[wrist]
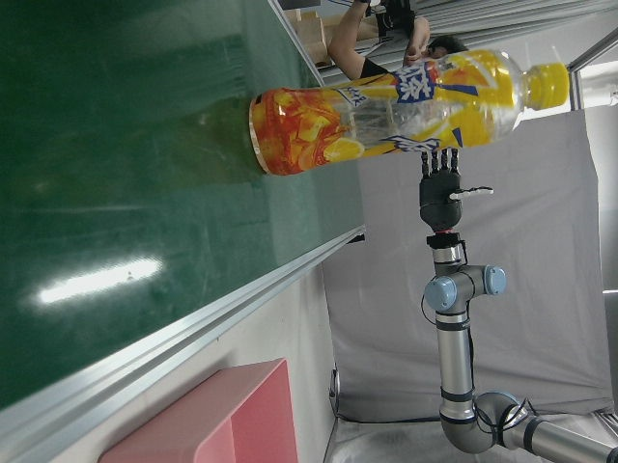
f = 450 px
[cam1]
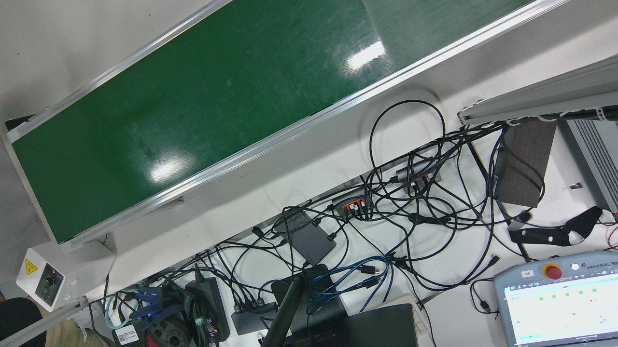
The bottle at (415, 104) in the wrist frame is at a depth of thirty-one centimetres.
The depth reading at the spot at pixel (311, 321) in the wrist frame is one hundred thirty-five centimetres.
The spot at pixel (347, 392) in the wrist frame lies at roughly one hundred sixty-two centimetres from the camera.
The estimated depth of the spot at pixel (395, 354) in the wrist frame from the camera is one hundred sixty centimetres.
